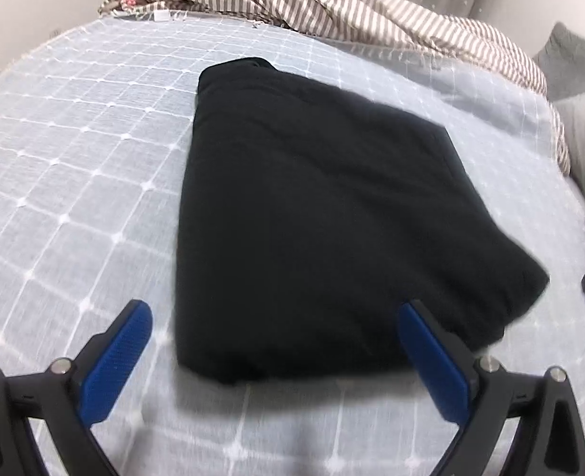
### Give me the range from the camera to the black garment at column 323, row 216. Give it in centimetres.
~17.1 centimetres

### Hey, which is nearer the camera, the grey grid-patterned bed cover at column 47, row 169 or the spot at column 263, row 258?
The spot at column 263, row 258

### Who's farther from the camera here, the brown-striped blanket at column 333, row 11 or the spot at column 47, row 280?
The brown-striped blanket at column 333, row 11

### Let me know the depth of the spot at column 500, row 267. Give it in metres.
~0.169 metres

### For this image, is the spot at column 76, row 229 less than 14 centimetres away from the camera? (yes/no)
No

